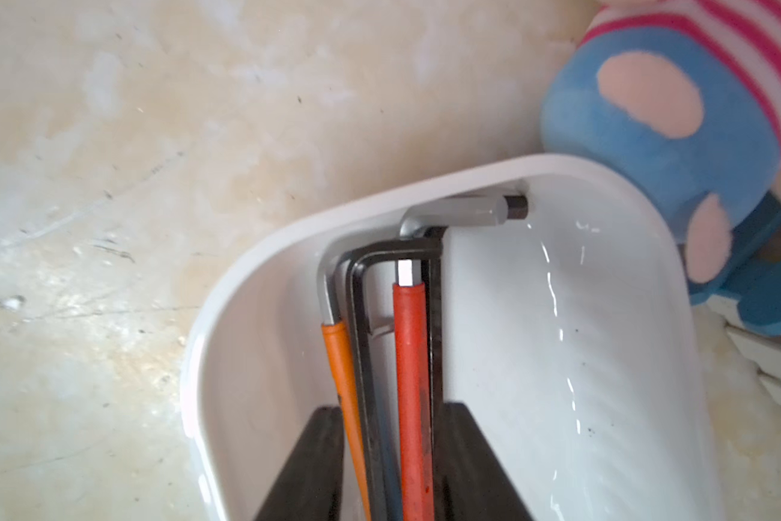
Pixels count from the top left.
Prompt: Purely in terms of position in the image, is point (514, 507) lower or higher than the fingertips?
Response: lower

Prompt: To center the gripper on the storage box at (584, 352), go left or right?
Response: right

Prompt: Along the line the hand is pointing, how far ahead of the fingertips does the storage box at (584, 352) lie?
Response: 3.1 in

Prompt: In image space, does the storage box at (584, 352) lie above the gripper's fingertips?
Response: yes

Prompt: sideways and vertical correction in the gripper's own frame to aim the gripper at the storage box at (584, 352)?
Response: 3.5 in right; 2.0 in down

